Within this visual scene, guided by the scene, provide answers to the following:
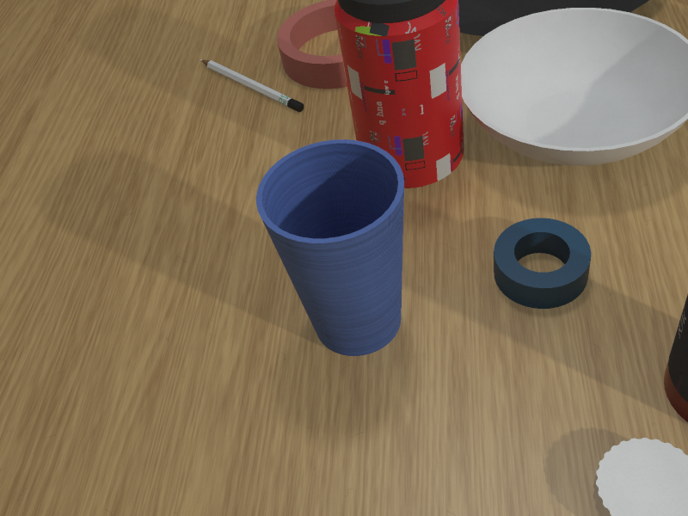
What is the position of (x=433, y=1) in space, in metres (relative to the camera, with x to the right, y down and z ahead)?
(0.050, -0.144, 0.433)

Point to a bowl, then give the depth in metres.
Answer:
[578,84], 0.575 metres

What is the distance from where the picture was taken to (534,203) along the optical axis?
0.507m

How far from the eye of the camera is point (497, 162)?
53.8 cm

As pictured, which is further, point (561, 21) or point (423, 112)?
point (561, 21)

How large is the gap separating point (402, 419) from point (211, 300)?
152 millimetres

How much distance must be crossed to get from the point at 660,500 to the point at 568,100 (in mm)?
312

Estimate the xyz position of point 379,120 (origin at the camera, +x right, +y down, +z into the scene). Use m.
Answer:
(0.023, -0.087, 0.488)

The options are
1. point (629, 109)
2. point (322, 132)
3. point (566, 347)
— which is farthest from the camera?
point (322, 132)

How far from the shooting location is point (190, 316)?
485 mm

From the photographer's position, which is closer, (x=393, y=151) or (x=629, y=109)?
(x=393, y=151)

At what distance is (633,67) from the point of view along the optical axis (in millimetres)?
559

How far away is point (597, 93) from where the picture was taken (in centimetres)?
56.6

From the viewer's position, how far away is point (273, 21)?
2.320ft

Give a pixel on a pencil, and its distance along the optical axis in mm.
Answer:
(254, 85), 631 mm

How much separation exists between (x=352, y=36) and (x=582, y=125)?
19.3cm

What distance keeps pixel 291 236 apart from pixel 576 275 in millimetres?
175

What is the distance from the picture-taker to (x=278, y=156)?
57.7cm

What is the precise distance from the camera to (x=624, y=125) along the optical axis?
53.8 centimetres
